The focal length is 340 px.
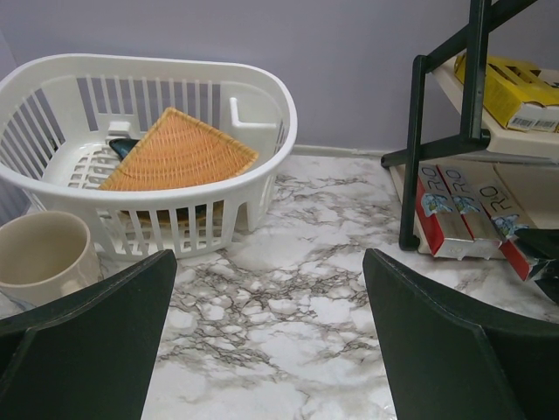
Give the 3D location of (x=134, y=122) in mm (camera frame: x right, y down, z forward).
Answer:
(-268, -168, 622)

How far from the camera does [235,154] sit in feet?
1.723

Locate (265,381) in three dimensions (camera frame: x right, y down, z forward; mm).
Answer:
(-20, 197, 400)

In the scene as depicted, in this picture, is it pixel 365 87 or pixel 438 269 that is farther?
pixel 365 87

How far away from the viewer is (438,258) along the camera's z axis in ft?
1.850

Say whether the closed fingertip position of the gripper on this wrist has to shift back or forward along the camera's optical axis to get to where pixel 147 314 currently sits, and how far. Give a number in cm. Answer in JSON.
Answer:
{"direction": "back", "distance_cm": 3.0}

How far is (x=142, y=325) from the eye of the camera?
116 millimetres

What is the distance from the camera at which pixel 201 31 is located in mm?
559

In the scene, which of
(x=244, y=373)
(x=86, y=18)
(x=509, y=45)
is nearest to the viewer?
(x=244, y=373)

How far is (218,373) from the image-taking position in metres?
0.400

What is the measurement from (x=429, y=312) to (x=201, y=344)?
385 millimetres

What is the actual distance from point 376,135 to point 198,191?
1.604ft

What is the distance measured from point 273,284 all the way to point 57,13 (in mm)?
528

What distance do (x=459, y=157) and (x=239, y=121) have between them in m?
0.479

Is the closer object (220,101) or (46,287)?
(46,287)

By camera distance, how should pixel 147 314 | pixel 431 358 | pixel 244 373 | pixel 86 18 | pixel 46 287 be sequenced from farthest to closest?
1. pixel 86 18
2. pixel 244 373
3. pixel 46 287
4. pixel 147 314
5. pixel 431 358

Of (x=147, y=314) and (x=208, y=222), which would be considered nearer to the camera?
(x=147, y=314)

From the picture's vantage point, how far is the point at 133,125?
0.623 metres

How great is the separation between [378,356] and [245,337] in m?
0.172

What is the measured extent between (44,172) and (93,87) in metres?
0.164

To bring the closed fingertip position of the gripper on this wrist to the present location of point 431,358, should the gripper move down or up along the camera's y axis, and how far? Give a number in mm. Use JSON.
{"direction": "down", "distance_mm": 17}

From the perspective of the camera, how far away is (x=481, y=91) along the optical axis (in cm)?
40.9

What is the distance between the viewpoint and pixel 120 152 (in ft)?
1.815

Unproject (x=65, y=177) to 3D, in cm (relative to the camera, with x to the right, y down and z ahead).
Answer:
(-36.2, -6.2, 56.9)

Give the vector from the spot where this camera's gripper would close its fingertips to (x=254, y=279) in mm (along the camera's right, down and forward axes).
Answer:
(-33, 75, 342)

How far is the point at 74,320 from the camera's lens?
7.9 centimetres

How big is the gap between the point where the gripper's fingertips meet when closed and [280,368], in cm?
31.3
